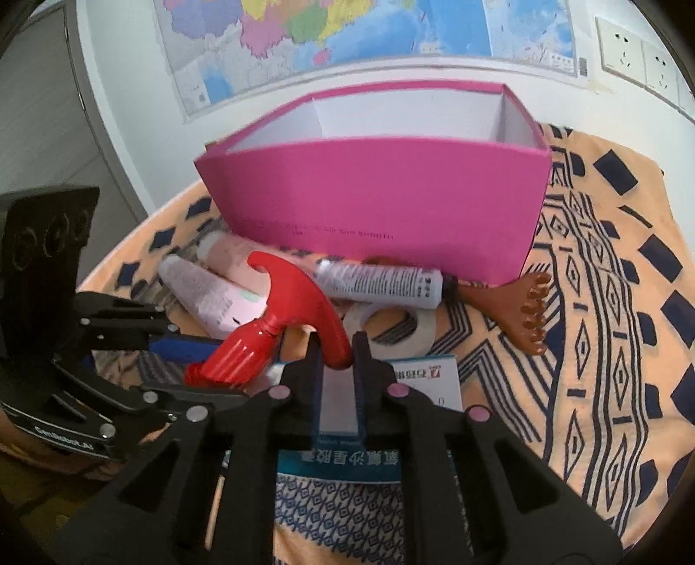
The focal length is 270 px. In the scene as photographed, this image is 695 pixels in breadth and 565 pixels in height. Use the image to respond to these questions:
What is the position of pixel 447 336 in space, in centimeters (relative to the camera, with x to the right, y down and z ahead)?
(7.0, 4.0, 15.5)

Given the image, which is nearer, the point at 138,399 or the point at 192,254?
the point at 138,399

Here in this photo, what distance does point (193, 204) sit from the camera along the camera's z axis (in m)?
0.42

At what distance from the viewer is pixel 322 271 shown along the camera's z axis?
0.632ft

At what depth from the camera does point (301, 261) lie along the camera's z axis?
0.704 ft

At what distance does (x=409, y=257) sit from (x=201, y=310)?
0.17 metres

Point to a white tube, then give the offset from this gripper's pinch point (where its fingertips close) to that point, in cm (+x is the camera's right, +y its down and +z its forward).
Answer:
(382, 285), offset (2.7, -2.9, 3.2)

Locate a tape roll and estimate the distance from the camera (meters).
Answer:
(391, 326), 0.171 meters

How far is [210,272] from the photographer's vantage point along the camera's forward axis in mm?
240

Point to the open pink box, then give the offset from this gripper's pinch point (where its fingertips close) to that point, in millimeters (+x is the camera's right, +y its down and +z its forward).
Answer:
(382, 204), offset (29, -80, 39)

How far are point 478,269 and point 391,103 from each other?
0.906 ft

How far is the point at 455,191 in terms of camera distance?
0.14 m

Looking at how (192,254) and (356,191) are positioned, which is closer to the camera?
(356,191)

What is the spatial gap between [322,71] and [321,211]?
348 mm

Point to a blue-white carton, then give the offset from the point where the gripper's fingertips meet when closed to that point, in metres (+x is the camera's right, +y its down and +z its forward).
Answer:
(434, 378), offset (0.048, 0.016, -0.009)

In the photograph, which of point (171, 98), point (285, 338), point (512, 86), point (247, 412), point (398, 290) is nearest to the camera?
point (247, 412)

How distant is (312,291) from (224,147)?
22.6 cm

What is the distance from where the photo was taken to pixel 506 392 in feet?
0.38

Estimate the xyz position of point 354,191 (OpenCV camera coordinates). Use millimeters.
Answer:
(12, -53, 170)

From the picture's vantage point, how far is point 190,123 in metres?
0.61

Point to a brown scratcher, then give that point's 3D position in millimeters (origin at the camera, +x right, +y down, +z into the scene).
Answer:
(517, 311), at (115, 25, 141)

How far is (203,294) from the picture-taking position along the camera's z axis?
203 millimetres
